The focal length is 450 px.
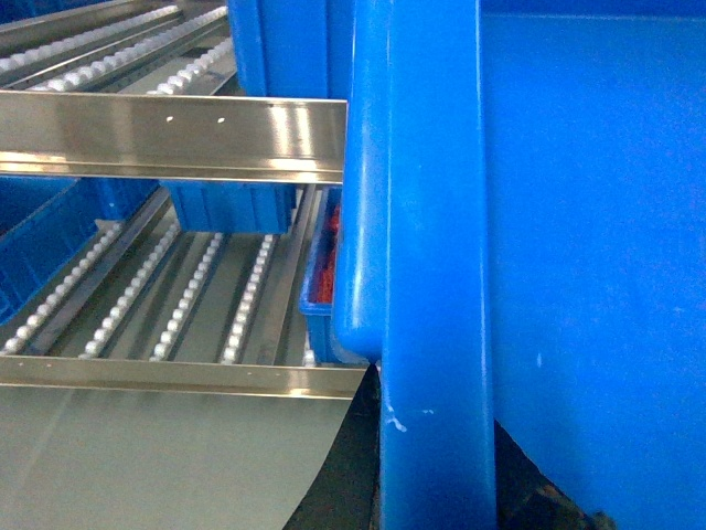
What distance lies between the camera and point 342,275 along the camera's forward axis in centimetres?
7.0

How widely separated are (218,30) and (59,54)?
1.359 feet

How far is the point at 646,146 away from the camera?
0.776 feet

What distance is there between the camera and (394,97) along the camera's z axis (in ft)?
0.230

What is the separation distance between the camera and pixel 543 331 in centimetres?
20.9

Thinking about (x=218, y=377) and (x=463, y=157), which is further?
(x=218, y=377)

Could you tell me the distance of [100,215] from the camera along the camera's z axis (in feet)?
4.270

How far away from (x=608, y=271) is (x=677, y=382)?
0.199ft

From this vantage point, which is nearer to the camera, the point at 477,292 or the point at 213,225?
the point at 477,292

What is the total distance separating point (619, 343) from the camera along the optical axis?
21.1 centimetres

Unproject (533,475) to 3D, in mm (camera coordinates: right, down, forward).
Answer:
(24, 29, 63)

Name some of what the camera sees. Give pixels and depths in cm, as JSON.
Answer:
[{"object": "blue crate", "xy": [441, 277], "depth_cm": 6.4}]

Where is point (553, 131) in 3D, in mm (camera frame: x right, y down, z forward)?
(101, -77, 236)

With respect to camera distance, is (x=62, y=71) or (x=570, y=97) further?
(x=62, y=71)

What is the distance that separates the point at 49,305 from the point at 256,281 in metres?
0.497

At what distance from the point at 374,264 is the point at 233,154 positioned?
1.595ft

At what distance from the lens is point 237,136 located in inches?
19.33

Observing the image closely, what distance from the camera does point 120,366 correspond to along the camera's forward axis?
920mm
